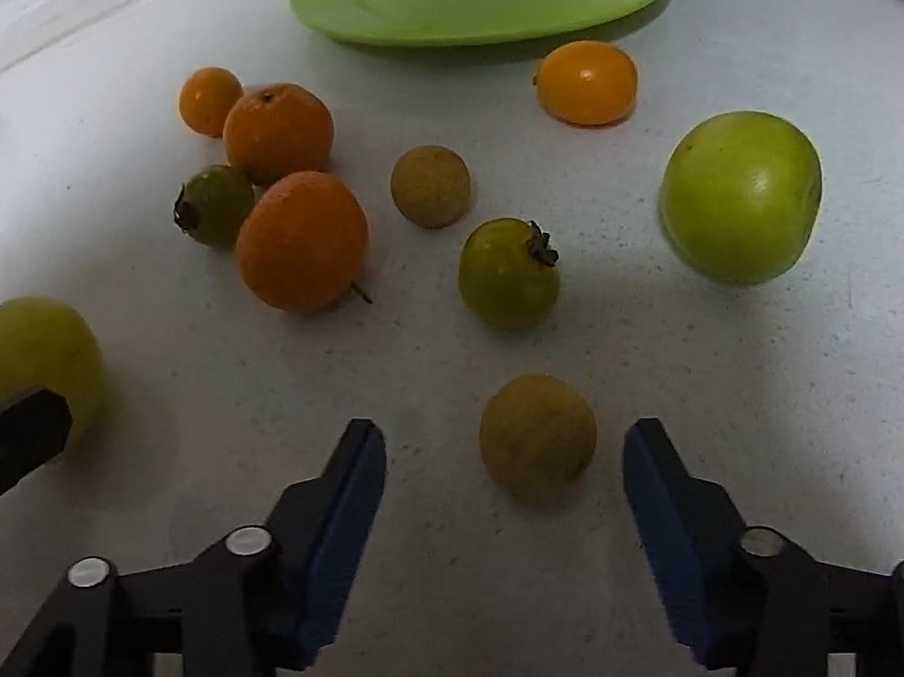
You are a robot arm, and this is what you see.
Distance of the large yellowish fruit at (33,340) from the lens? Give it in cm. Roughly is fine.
Approximately 12 centimetres

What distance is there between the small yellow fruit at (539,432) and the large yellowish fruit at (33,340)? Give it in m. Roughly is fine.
Approximately 0.14 metres

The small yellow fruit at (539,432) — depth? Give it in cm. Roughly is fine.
Approximately 12 centimetres

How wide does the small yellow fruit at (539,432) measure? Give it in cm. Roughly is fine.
Approximately 3 centimetres

